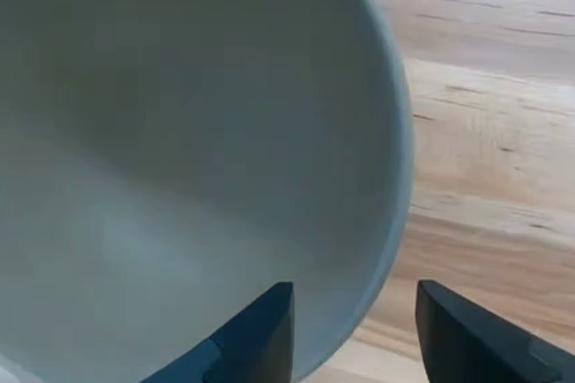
(1) Is the bowl seen at (135, 170) still farther away than 0.06 m along the line the tool tip is pointing?
Solution: yes
(2) In this wrist-cam shot, is the bowl seen at (135, 170) on the left or the right side of the fingers?
Solution: left
